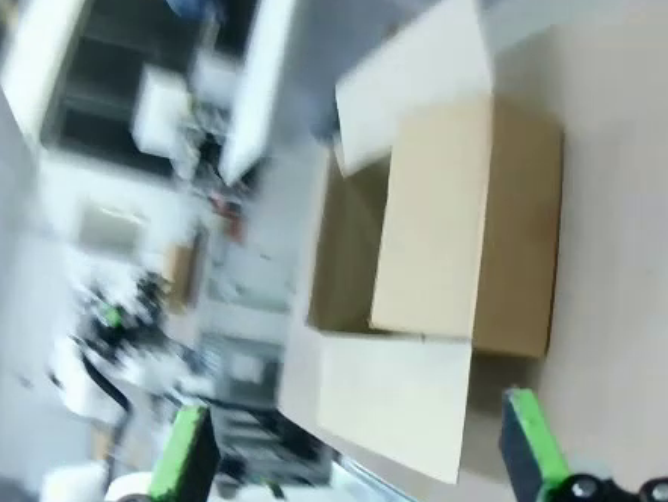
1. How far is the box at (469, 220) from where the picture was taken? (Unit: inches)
19.5 inches.
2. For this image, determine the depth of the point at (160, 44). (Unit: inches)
213.1 inches.
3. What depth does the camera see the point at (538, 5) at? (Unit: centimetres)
184.0 centimetres.
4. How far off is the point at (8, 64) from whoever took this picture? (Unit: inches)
177.8 inches.
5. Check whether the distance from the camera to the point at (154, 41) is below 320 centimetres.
No.
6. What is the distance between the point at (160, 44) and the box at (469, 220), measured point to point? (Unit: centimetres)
573.9 centimetres.
